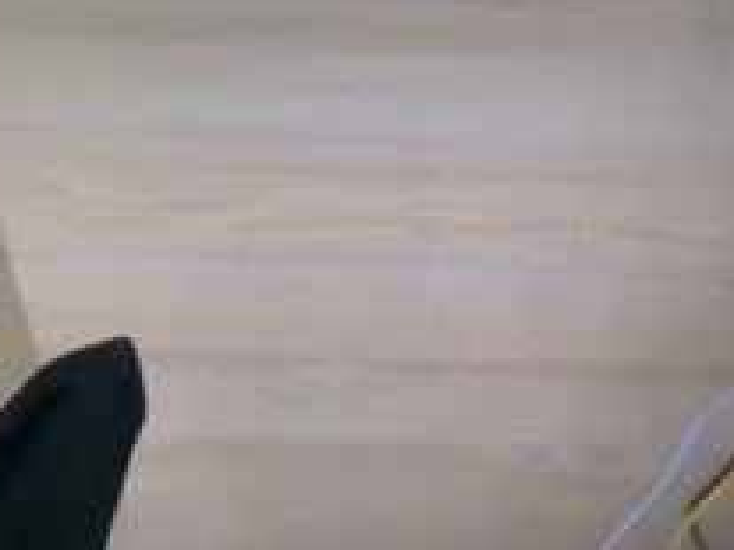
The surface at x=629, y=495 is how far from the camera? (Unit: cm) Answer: 116.2 centimeters
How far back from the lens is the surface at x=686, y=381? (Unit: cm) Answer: 106.3 centimeters
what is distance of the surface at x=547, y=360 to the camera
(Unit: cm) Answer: 105.6 centimeters
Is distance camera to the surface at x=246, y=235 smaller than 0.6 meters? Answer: No
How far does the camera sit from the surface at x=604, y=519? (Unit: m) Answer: 1.183 meters
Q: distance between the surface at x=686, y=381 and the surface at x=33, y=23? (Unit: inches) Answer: 23.6 inches
